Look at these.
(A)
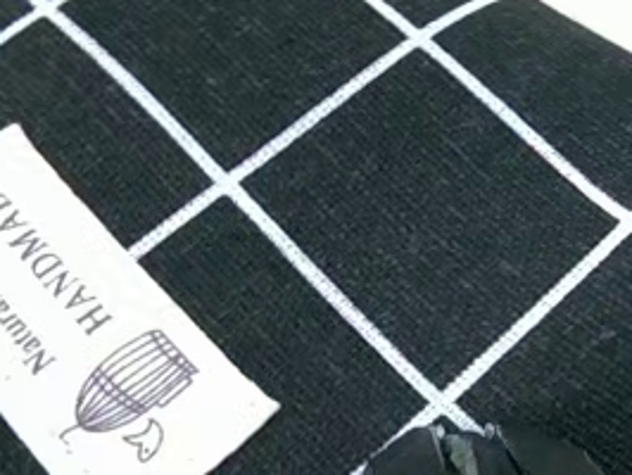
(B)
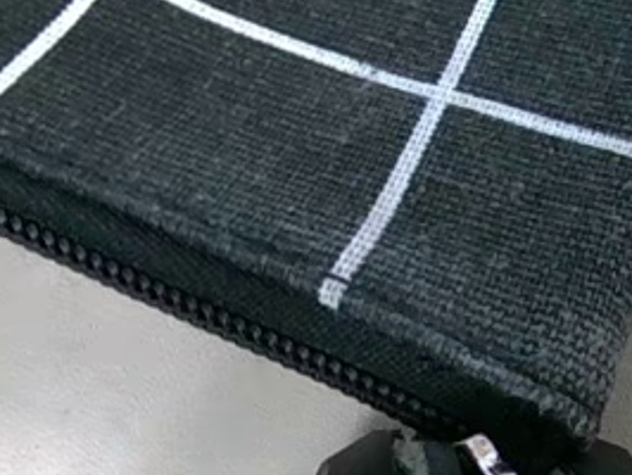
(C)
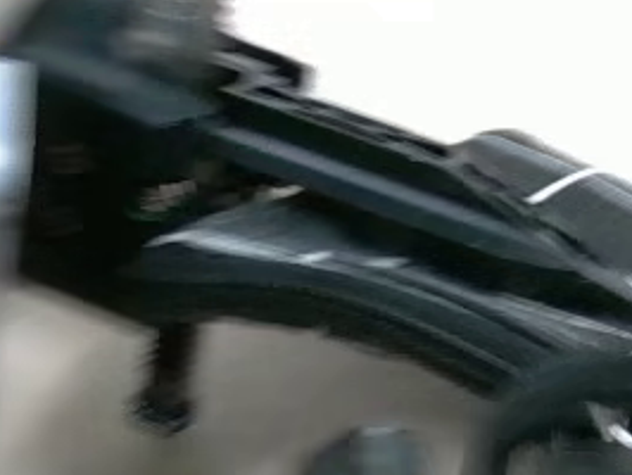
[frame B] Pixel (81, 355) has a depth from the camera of 11.5 cm.
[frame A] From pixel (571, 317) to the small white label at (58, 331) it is 6.0 cm.
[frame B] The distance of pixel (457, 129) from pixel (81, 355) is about 5.3 cm.
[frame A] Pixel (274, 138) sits 12.6 cm from the camera.
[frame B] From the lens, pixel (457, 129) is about 9.8 cm away.
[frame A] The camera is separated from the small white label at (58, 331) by 11.1 cm.
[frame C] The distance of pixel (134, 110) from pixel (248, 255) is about 2.5 cm.
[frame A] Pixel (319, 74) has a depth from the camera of 13.2 cm.
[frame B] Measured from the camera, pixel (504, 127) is 9.8 cm away.
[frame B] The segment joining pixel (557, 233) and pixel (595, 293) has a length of 0.7 cm.
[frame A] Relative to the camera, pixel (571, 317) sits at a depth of 10.6 cm.
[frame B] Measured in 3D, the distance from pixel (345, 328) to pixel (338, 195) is 1.4 cm.
